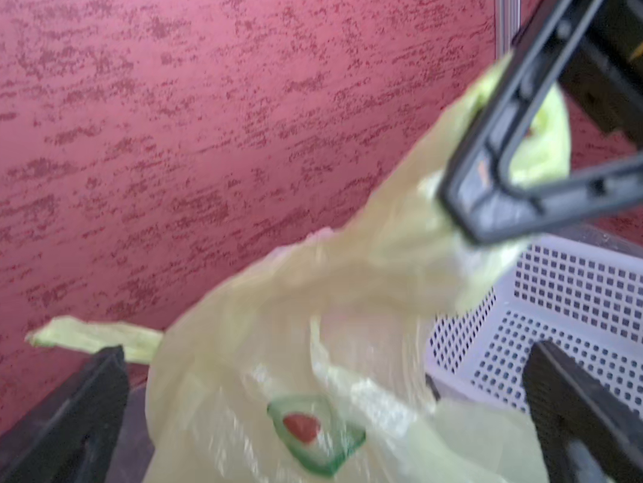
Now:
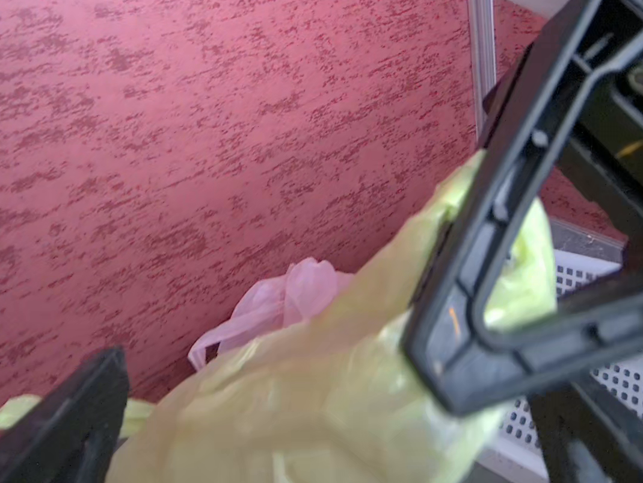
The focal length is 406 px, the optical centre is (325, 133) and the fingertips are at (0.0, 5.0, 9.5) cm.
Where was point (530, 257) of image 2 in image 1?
[549, 128]
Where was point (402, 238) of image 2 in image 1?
[439, 125]
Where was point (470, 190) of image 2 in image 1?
[499, 80]
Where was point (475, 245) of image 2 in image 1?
[502, 116]
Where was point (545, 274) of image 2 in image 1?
[561, 146]
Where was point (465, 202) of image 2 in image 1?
[495, 89]
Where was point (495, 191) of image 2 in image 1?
[521, 76]
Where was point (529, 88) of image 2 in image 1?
out of view
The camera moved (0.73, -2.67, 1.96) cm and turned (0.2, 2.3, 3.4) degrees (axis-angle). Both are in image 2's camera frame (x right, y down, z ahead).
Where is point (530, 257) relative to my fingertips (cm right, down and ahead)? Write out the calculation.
Match in image 1: (549, 128)
Lens distortion: small
With the camera's turn undone = (549, 128) rotated by (-0.2, -2.3, -3.4) degrees = (528, 117)
Shift in y = 117 − 257 = -140 px
Pixels from centre = 117 − 133 = -16 px
Depth = (focal length × move down − pixels from centre × move ahead) / shift = (406 × (-2.67) − (-16) × 1.96) / (-140) = (-1084.02 − (-31.36)) / (-140) = -1052.66 / (-140) = 7.5 cm
Right of the camera ≈ 3.8 cm
Down from the camera ≈ 2.1 cm
From the fingertips = (right, down, depth) − fingertips = (3.8, 2.1, 7.5) − (0.0, 5.0, 9.5) = (3.8, -2.9, -2.0) cm
Between the fingers? no
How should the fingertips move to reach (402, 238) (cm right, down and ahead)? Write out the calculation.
Match in image 1: (439, 125)
Lens distortion: small
With the camera's turn undone = (439, 125) rotated by (-0.2, -2.3, -3.4) degrees = (421, 120)
Shift in y = 120 − 238 = -118 px
Pixels from centre = 120 − 133 = -13 px
Depth = (focal length × move down − pixels from centre × move ahead) / shift = (406 × (-2.67) − (-13) × 1.96) / (-118) = (-1084.02 − (-25.48)) / (-118) = -1058.54 / (-118) = 9.0 cm
Right of the camera ≈ 1.7 cm
Down from the camera ≈ 2.1 cm
From the fingertips = (right, down, depth) − fingertips = (1.7, 2.1, 9.0) − (0.0, 5.0, 9.5) = (1.7, -2.9, -0.5) cm
Between the fingers? no
